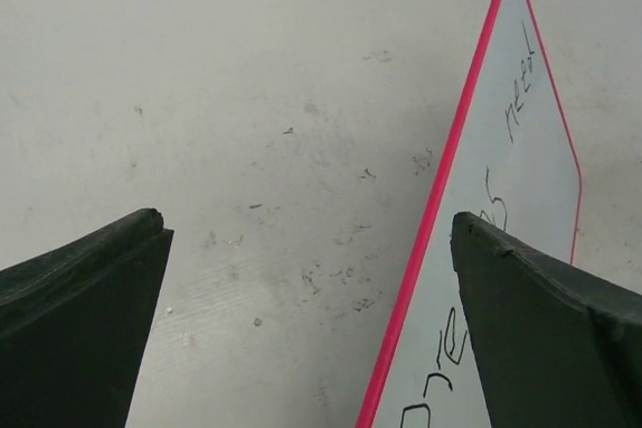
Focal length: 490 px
The distance from the fingertips to the whiteboard near (508, 178) is 25 centimeters.
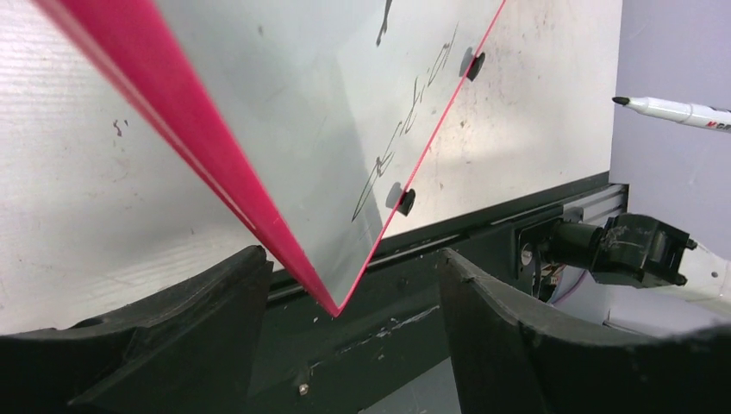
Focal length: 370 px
The distance from the fingertips to the marker near (704, 116) is 18 centimeters.
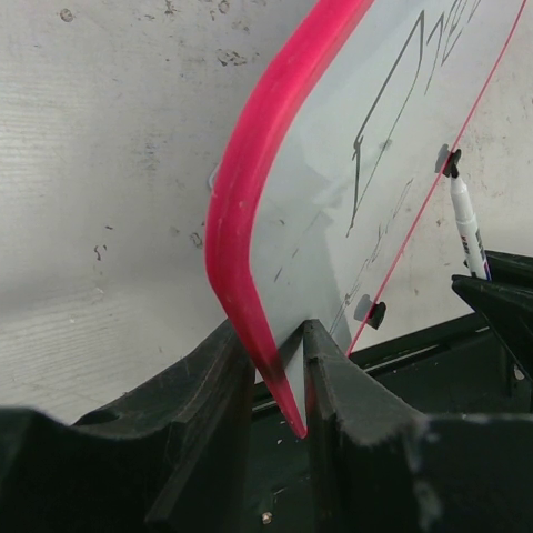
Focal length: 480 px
The distance from the fingertips to the marker near (465, 219) is 15 centimeters.
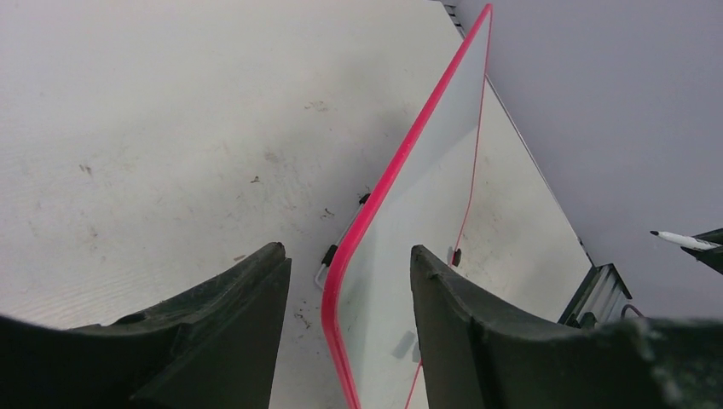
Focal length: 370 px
The distance from the fingertips to the white marker near (686, 242) is 35 centimeters.
